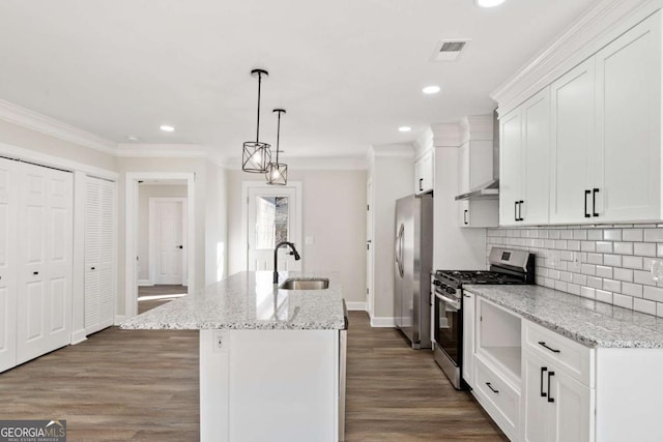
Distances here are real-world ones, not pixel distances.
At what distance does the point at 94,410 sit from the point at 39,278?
1.86m

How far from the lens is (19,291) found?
3.72 meters

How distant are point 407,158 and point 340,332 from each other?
140 inches

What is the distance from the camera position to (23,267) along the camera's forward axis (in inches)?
148

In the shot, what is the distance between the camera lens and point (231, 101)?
346 centimetres

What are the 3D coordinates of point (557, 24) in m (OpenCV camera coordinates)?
(1.25, -1.09, 2.14)

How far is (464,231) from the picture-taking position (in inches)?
166

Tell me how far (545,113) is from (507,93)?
620 mm

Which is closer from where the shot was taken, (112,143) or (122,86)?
(122,86)

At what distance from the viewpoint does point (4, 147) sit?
11.6ft

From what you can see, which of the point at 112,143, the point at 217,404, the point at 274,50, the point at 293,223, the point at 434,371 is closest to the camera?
the point at 217,404

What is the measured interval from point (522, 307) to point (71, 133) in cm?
479

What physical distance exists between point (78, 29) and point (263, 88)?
4.20ft

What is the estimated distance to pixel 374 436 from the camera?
8.23 ft

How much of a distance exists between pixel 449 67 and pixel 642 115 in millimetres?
1322

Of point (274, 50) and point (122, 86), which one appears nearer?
point (274, 50)

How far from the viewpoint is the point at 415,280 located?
14.2 ft

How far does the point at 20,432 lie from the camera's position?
102 inches

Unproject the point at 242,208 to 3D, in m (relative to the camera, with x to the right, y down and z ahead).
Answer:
(-1.50, -0.21, 6.53)

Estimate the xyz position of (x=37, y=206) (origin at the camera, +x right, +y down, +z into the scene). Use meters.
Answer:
(-3.00, -0.15, 3.95)

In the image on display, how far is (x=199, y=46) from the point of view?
2.39 m

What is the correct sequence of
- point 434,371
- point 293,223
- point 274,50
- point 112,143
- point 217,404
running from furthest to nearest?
point 293,223 > point 112,143 > point 434,371 > point 274,50 > point 217,404

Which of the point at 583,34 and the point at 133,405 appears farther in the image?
the point at 133,405
